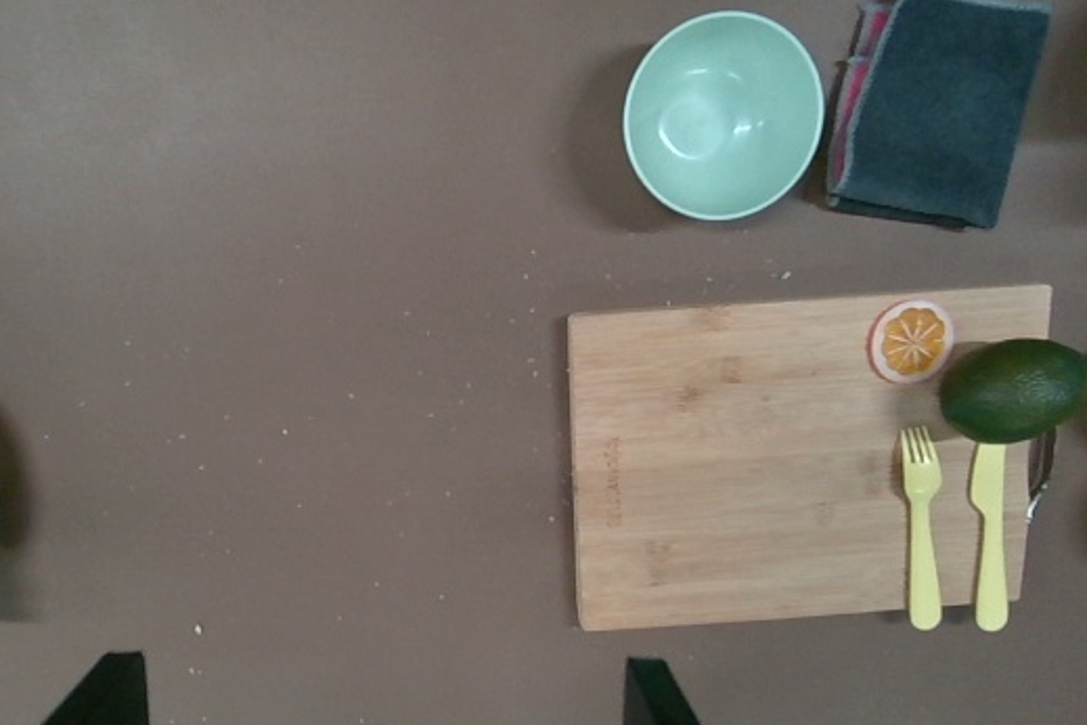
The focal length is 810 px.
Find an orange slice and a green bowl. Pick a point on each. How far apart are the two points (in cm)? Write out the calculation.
Orange slice: pixel (914, 332), depth ≈ 54.6 cm
Green bowl: pixel (723, 112), depth ≈ 51.6 cm
Offset across the image ≈ 19.7 cm
Depth offset = 54.6 - 51.6 = 3.0 cm
Straight-line distance = sqrt(offset across the image^2 + depth offset^2) = sqrt(19.7^2 + 3.0^2) = 19.9 cm
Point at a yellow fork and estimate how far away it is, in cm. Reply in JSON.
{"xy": [924, 478], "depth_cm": 56.3}
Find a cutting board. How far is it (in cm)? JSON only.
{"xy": [738, 485], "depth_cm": 57.5}
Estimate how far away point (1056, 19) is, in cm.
51.9
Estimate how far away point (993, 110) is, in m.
0.52
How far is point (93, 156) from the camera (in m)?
0.54
